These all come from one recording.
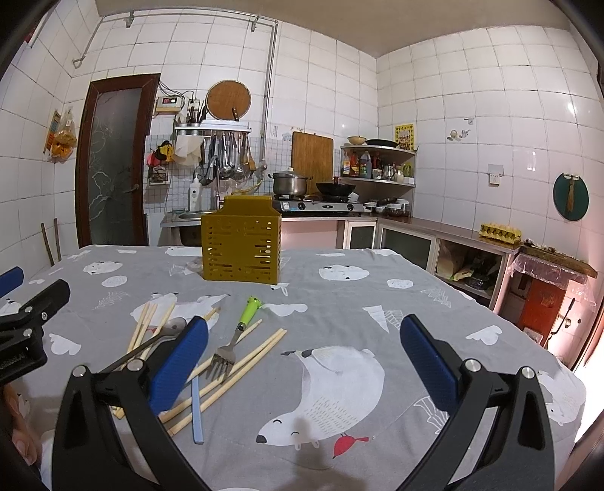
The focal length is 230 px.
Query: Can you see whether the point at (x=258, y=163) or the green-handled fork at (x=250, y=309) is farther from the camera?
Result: The point at (x=258, y=163).
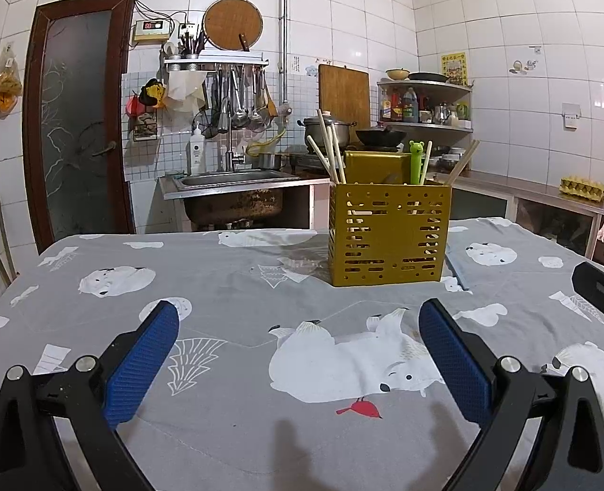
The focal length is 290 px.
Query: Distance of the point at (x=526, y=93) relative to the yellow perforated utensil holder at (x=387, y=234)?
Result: 2.03 m.
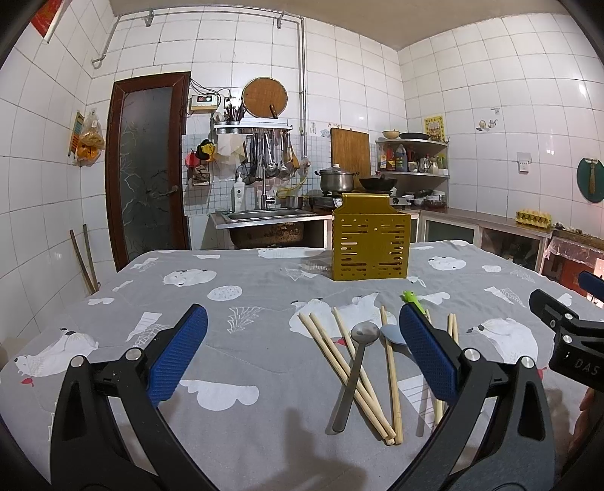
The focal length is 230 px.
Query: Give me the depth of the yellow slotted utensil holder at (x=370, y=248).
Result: 0.43 m.
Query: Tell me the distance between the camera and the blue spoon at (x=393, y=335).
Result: 0.26 m.
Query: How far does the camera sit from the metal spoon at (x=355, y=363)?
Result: 0.21 m.
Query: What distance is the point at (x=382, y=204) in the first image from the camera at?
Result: 2.24 m.
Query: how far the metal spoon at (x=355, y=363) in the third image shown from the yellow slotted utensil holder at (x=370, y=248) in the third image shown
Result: 0.26 m.
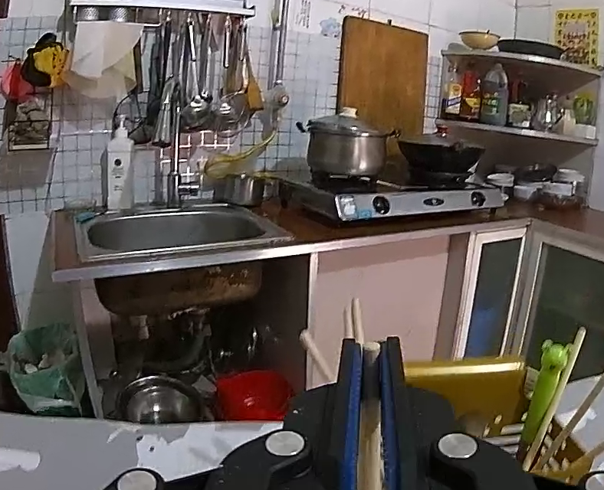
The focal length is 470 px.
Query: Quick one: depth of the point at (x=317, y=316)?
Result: 1.25 m.
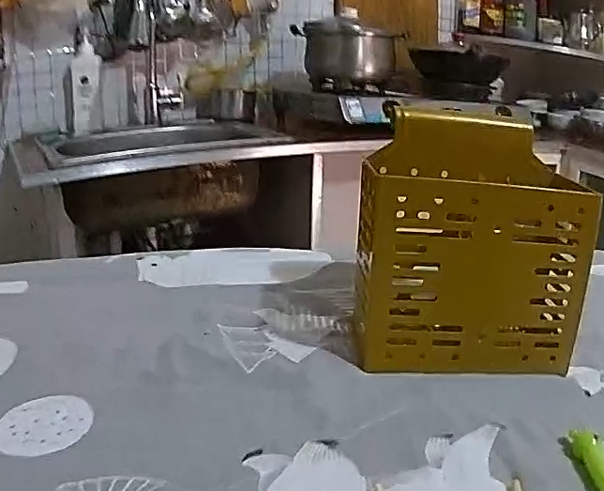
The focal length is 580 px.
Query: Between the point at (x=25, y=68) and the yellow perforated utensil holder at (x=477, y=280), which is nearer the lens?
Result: The yellow perforated utensil holder at (x=477, y=280).
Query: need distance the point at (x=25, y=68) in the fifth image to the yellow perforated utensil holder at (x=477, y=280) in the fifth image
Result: 1.45 m.
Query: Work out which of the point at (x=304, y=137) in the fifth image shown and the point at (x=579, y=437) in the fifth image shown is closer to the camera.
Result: The point at (x=579, y=437) in the fifth image shown.
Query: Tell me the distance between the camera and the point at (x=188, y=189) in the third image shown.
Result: 1.51 m.
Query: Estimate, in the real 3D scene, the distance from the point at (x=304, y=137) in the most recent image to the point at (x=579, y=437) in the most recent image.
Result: 1.09 m.
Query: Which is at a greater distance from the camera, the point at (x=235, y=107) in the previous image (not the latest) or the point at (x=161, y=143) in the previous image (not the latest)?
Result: The point at (x=235, y=107) in the previous image (not the latest).
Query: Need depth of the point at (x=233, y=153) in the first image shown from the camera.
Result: 1.61 m.
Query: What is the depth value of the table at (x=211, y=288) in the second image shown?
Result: 0.35 m.
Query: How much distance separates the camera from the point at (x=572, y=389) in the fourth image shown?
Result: 0.51 m.
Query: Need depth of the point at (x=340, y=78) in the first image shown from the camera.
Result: 1.94 m.
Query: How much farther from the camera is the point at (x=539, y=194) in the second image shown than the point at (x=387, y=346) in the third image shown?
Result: 0.84 m.
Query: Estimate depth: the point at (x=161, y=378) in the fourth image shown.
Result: 1.26 m.
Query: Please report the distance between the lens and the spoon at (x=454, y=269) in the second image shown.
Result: 0.39 m.
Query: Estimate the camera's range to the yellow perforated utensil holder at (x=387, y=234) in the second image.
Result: 0.35 m.
